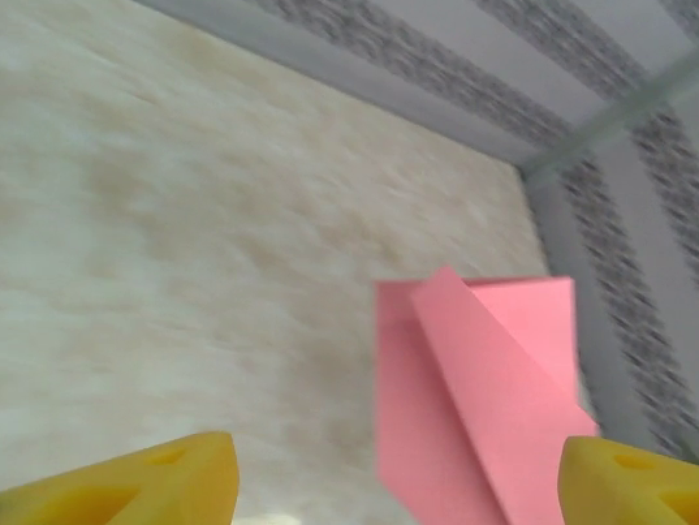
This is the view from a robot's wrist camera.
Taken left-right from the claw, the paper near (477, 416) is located 0.032 m to the right.
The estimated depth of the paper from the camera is 0.210 m.
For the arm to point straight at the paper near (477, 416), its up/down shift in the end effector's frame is 0.073 m down.
